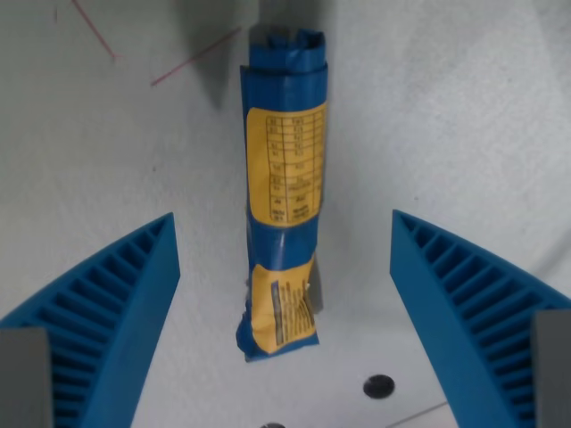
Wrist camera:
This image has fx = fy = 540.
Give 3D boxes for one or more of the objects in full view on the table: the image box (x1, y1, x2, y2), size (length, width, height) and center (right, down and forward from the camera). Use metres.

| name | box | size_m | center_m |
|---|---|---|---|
| blue plastic packet | [236, 30, 327, 360] | [0.148, 0.035, 0.036] | [-0.002, -0.002, 0.242] |

